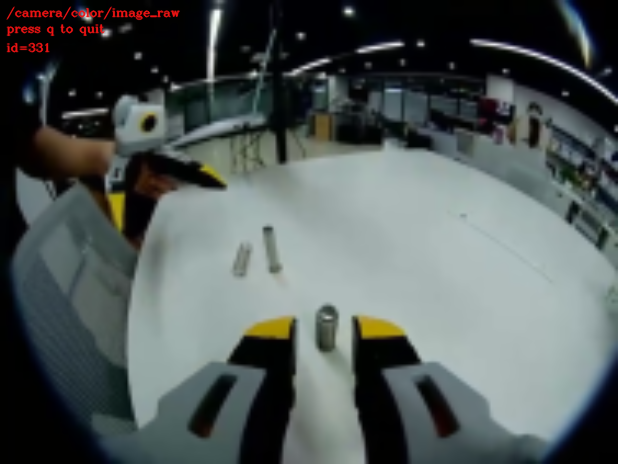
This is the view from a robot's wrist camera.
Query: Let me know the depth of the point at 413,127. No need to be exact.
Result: about 4.1 metres
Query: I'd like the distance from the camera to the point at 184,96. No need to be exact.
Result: about 3.8 metres
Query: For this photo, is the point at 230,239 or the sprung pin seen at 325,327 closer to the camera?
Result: the sprung pin seen at 325,327
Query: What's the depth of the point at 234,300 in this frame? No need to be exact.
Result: about 0.2 metres
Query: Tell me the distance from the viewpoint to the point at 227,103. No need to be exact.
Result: about 4.3 metres
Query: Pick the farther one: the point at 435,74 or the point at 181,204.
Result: the point at 435,74
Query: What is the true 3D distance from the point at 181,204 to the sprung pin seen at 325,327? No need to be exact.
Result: about 0.4 metres
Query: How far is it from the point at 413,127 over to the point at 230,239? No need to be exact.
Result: about 5.1 metres
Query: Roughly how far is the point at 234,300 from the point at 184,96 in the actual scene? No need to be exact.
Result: about 6.1 metres
